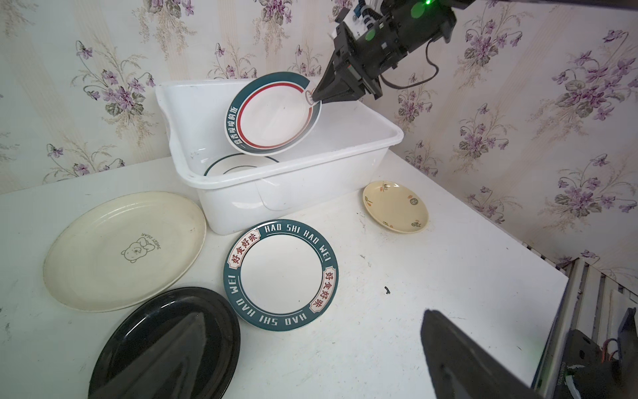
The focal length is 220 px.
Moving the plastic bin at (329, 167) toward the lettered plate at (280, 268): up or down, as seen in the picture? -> Down
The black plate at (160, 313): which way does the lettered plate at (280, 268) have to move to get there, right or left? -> Left
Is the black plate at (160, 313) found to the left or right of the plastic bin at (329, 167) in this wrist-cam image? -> Left
